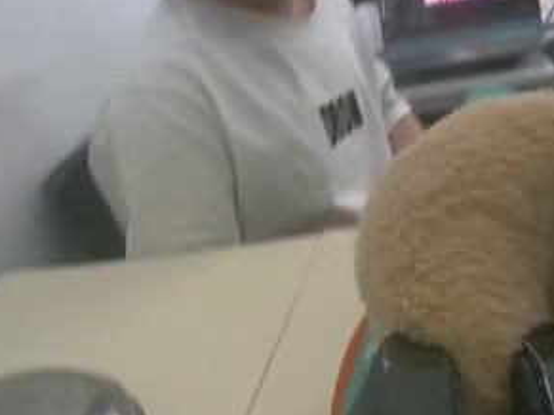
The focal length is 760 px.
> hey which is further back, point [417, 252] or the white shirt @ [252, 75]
The white shirt @ [252, 75]
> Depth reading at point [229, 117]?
89.4 centimeters
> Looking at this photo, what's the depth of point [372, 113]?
104.2 centimeters
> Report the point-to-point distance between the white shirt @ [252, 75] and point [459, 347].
85.6 centimeters
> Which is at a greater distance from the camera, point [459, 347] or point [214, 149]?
Point [214, 149]
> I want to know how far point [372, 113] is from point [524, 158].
95.6 centimeters
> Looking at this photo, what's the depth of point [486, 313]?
8.3 centimeters
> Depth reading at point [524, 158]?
9.9 centimeters
